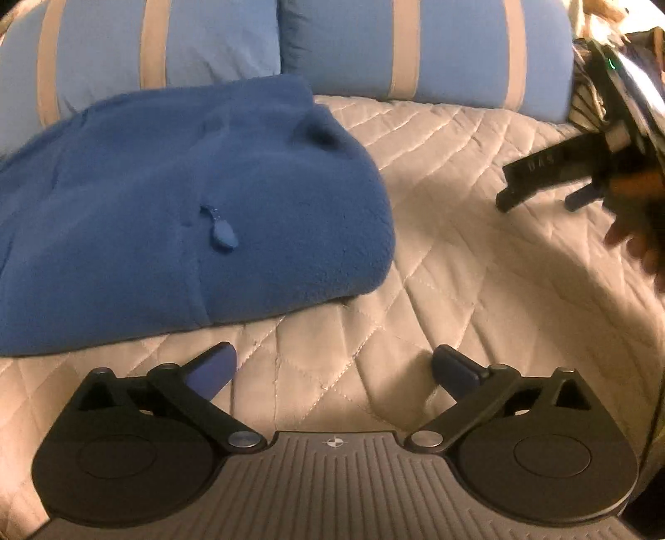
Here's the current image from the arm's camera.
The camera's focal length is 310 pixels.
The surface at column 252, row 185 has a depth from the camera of 0.15 m.
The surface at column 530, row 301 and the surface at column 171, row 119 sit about 0.33 m from each other.
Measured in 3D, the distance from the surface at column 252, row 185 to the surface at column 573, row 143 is 0.21 m.
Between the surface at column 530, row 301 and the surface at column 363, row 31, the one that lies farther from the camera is the surface at column 363, row 31.
